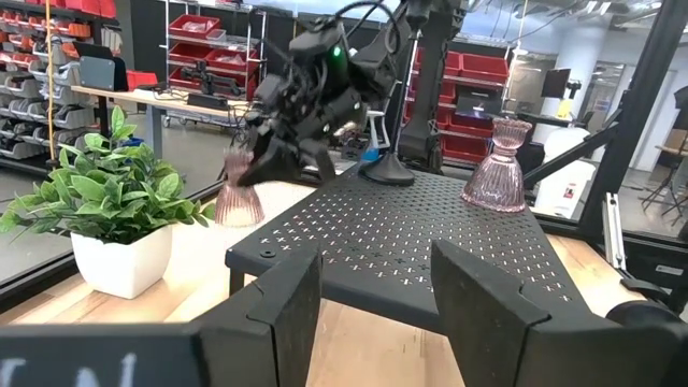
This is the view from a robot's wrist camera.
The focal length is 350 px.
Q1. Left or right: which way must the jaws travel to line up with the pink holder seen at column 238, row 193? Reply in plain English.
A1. To center on the pink holder seen at column 238, row 193, the arm must translate left.

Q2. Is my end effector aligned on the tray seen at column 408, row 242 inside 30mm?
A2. No

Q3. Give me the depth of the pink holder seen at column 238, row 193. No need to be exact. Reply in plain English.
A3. The depth of the pink holder seen at column 238, row 193 is 454mm.

